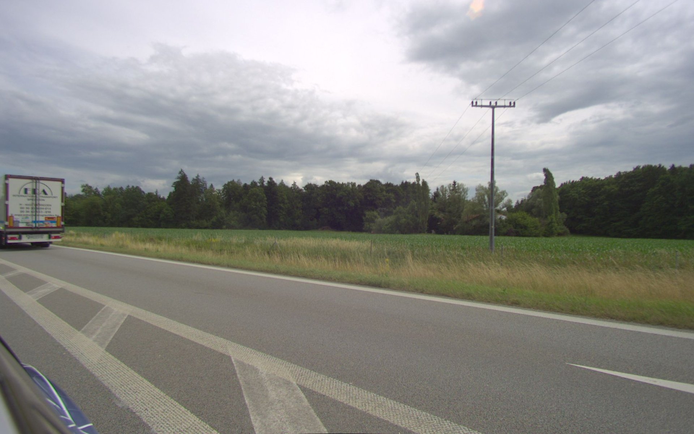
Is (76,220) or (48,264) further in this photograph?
(76,220)

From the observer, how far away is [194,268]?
469 inches

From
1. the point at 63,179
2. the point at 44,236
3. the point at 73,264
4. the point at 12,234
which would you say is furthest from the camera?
the point at 44,236

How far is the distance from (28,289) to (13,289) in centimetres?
28

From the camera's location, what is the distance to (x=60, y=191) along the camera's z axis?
764 inches

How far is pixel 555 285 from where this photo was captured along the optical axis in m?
8.37

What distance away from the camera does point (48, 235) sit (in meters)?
20.7

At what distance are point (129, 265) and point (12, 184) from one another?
10199 millimetres

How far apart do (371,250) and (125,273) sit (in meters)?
12.6

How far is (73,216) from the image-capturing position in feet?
65.0

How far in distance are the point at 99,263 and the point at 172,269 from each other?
4.17m

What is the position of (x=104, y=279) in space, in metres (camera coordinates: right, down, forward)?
(-6.38, 1.66, 9.71)

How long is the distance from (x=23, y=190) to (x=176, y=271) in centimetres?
1337

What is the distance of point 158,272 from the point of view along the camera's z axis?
35.8 ft

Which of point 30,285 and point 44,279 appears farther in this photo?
point 44,279

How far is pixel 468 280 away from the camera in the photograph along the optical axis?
12.2m

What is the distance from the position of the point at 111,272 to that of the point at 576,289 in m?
12.6

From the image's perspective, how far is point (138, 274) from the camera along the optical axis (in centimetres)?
1062

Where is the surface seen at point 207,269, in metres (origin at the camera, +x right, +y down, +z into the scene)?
(-4.29, 1.69, 11.53)

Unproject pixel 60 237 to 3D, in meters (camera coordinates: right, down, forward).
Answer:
(-15.12, 1.14, 19.42)

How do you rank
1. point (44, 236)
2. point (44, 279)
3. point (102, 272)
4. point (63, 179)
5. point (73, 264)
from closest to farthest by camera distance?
point (44, 279) < point (102, 272) < point (73, 264) < point (63, 179) < point (44, 236)

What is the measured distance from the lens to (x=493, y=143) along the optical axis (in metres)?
27.9
